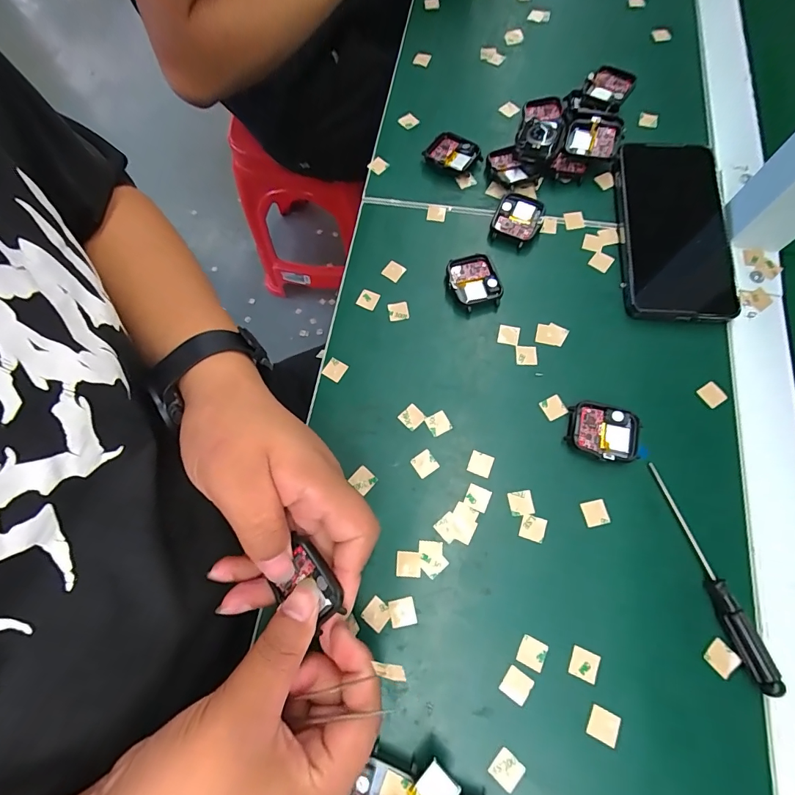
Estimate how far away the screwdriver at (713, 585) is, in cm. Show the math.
Edges: (646, 466), (781, 697)
True size across the view: about 16.3 cm
Apparent size = sqrt((781 - 646)^2 + (697 - 466)^2) = 268 px
Focal length: about 410 px
Depth = focal length * true size / apparent size = 410 * 16.3 / 268 = 24.9 cm
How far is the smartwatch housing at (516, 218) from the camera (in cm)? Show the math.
Edges: (535, 198), (517, 249)
True size across the view: about 4.5 cm
Apparent size = sqrt((535 - 517)^2 + (249 - 198)^2) = 54 px
Depth = focal length * true size / apparent size = 410 * 4.5 / 54 = 34.2 cm
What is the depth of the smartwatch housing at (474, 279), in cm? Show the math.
Edges: (457, 258), (470, 312)
True size across the view: about 4.4 cm
Apparent size = sqrt((470 - 457)^2 + (312 - 258)^2) = 56 px
Depth = focal length * true size / apparent size = 410 * 4.4 / 56 = 32.2 cm
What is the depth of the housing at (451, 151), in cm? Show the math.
Edges: (429, 144), (475, 164)
True size across the view: about 4.4 cm
Apparent size = sqrt((475 - 429)^2 + (164 - 144)^2) = 50 px
Depth = focal length * true size / apparent size = 410 * 4.4 / 50 = 36.1 cm
